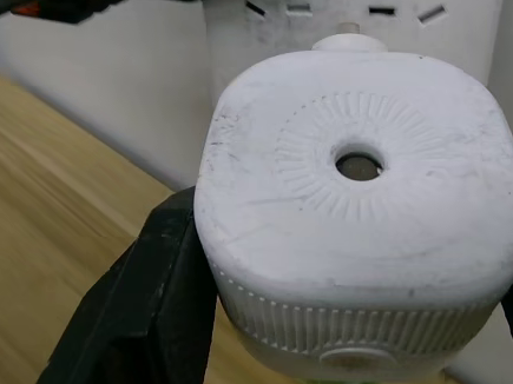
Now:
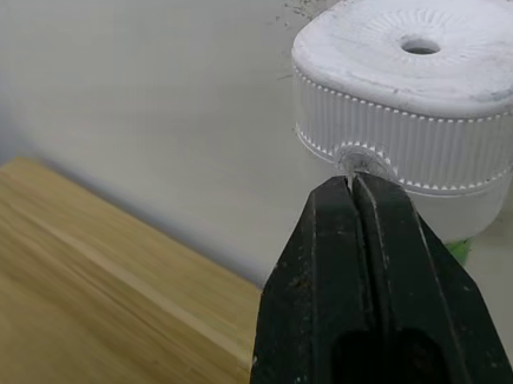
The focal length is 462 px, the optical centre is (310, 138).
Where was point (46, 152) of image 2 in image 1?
[20, 72]
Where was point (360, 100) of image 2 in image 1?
moved
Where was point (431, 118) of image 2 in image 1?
moved
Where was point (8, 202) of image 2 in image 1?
out of view
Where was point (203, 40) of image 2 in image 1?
out of view
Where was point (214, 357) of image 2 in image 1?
hidden
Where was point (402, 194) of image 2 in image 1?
on the gripper
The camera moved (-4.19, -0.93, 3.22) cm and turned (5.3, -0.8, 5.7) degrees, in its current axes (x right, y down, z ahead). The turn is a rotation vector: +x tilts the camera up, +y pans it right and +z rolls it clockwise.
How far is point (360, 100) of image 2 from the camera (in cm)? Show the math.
In image 1: it moved, so can't triangulate
Depth ≈ 9.8 cm
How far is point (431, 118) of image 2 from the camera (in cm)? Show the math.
In image 1: it moved, so can't triangulate
Depth ≈ 9.4 cm
